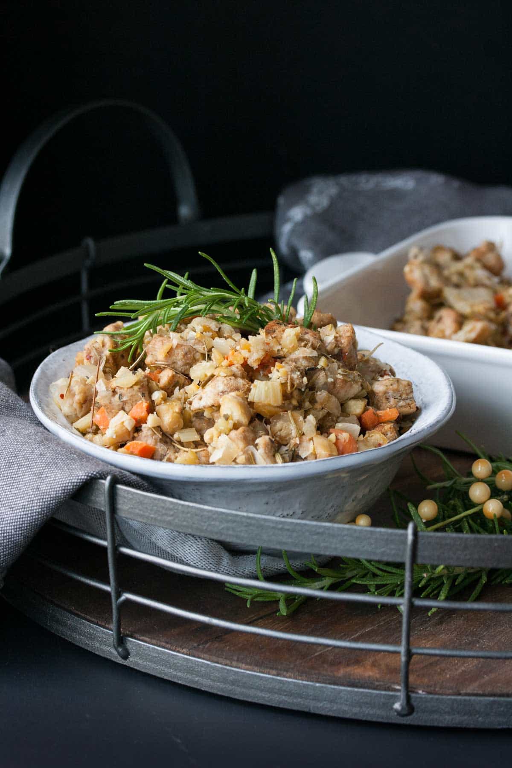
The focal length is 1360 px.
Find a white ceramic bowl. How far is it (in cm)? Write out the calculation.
Location: (275, 481)
Edges: (57, 435), (450, 414)
Span in pixels = sqrt((450 - 57)^2 + (435 - 414)^2) = 394 px
Real span: about 16.4 cm
Depth = focal length * real span / span in pixels = 1360 * 16.4 / 394 = 56.6 cm
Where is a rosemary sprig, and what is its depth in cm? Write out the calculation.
Location: (202, 305)
Edges: (97, 315), (316, 292)
Span in pixels = sqrt((316 - 97)^2 + (315 - 292)^2) = 220 px
Real span: about 10.0 cm
Depth = focal length * real span / span in pixels = 1360 * 10.0 / 220 = 61.8 cm
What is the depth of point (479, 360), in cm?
68.5
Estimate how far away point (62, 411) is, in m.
0.601
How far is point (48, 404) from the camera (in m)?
0.606
